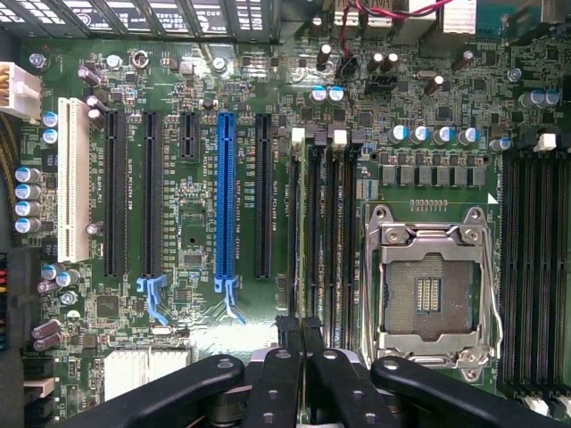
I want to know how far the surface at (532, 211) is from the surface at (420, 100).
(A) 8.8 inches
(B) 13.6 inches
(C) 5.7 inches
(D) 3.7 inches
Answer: D
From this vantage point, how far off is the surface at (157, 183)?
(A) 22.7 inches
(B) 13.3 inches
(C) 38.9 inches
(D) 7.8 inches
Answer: D
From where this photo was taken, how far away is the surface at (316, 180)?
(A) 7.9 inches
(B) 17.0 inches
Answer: A
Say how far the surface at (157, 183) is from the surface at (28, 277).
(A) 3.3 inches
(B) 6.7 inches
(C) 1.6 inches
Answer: A
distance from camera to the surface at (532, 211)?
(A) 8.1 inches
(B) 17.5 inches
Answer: A
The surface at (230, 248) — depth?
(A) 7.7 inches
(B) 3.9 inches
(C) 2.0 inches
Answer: A
